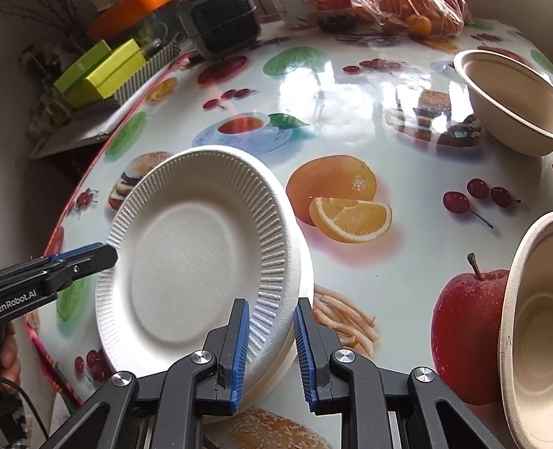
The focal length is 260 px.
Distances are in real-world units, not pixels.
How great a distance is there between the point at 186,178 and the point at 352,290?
0.134m

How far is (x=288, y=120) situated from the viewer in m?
0.237

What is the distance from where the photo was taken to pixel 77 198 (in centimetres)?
31.0

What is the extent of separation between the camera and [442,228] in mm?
145

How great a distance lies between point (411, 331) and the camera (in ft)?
0.404

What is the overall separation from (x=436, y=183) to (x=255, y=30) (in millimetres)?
388

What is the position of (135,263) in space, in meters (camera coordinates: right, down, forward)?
(-0.109, 0.029, 0.182)

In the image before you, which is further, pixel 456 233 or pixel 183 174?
pixel 183 174

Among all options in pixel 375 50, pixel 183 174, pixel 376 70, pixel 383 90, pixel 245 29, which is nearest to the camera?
pixel 183 174

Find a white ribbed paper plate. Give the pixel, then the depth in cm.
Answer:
[192,264], 16.1 cm

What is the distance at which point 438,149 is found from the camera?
6.88 inches

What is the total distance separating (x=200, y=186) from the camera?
0.577 ft

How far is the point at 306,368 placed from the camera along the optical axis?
78 mm

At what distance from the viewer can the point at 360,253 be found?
0.155 meters

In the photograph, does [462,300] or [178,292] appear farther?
[178,292]

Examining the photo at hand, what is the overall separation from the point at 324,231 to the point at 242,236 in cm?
5.4

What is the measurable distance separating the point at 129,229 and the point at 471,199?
25.9 cm

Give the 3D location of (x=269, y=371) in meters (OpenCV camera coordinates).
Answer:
(-0.003, 0.072, 0.115)
